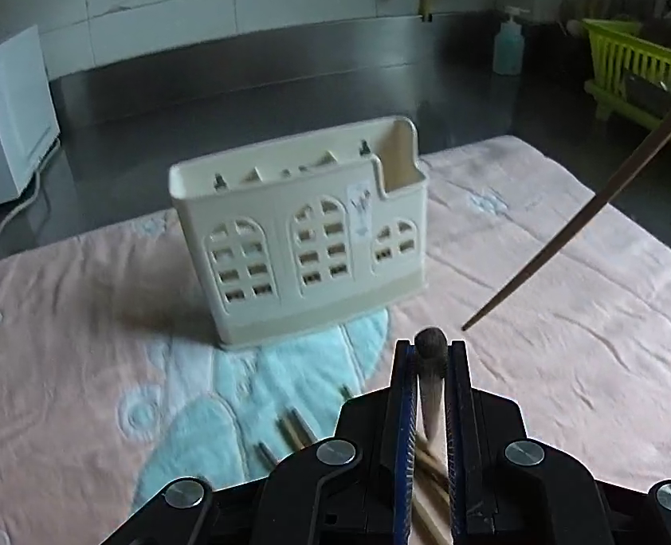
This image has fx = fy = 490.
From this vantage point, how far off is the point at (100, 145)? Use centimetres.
approx. 86.0 centimetres
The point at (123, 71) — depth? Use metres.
approx. 0.946 metres
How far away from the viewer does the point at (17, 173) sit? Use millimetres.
approx. 688 millimetres
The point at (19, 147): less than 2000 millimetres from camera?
yes
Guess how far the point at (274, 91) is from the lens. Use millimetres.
approx. 1007 millimetres
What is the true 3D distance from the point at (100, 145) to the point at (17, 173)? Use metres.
approx. 0.206 metres
